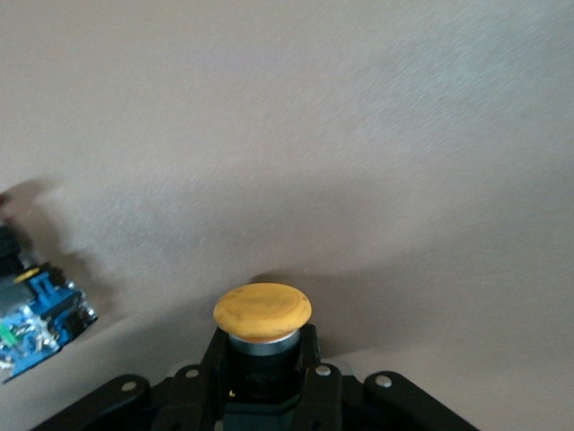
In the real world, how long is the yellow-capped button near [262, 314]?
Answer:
1.6 inches
